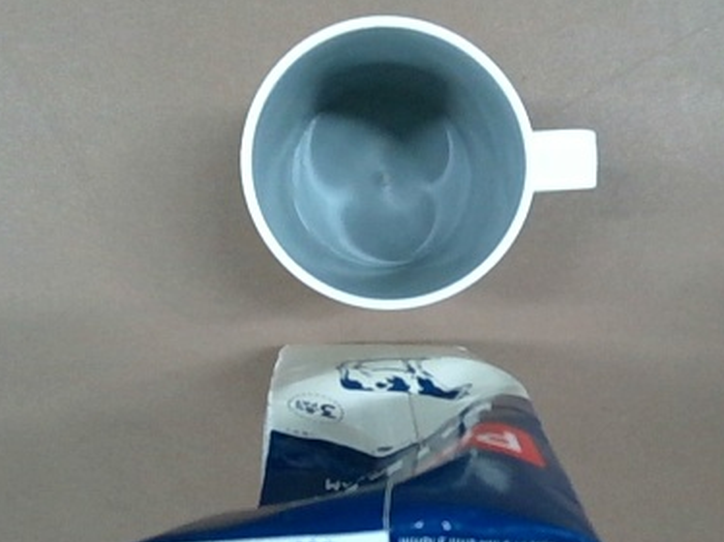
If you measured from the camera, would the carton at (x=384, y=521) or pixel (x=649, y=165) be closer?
carton at (x=384, y=521)
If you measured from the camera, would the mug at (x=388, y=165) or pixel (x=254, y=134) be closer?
pixel (x=254, y=134)
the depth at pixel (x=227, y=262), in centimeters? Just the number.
30.9
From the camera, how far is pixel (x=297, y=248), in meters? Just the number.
0.248
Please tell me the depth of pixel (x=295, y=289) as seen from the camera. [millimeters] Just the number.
310
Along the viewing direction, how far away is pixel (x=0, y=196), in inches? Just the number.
12.1
